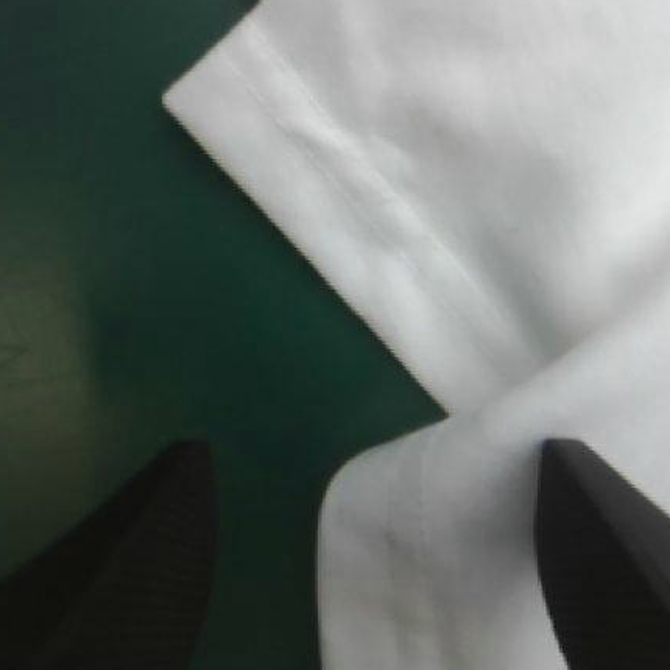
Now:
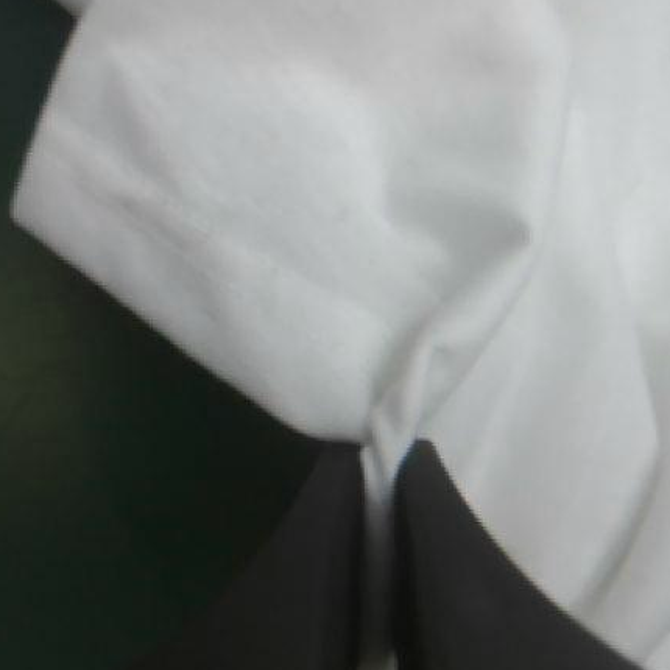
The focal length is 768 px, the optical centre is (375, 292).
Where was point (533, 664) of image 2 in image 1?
on the gripper
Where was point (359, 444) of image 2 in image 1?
on the gripper
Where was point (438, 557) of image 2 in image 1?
on the gripper
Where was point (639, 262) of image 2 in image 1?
out of view
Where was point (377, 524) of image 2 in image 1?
on the gripper
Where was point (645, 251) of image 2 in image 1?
out of view
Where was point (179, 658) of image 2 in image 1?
on the gripper
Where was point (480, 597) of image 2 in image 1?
on the gripper
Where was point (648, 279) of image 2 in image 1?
out of view
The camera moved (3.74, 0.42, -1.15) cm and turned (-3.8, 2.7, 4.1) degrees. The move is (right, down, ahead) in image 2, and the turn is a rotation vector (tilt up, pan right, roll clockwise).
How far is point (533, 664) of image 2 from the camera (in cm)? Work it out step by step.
In image 1: it moves with the camera, so can't triangulate
Depth by eye ≈ 6.3 cm
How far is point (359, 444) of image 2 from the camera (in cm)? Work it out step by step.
In image 1: it moves with the camera, so can't triangulate
Depth by eye ≈ 11.5 cm
